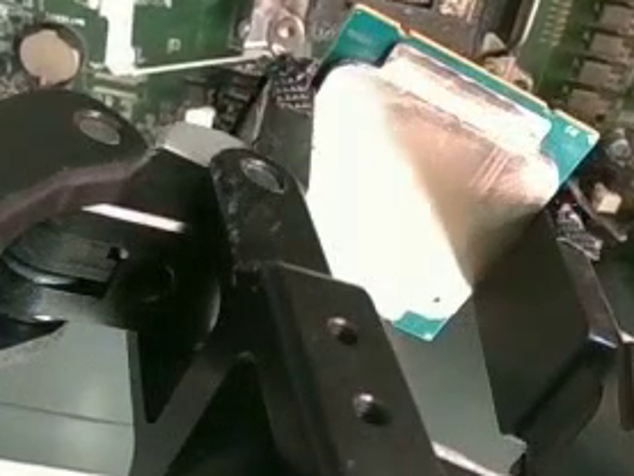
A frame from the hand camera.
* **the point at (584,433) range from camera (mm):** 111
* **the point at (209,117) distance from lens (mm):** 309
* **viewer distance to the point at (204,381) (mm):** 98
* **the point at (30,319) distance from viewpoint (mm):** 102
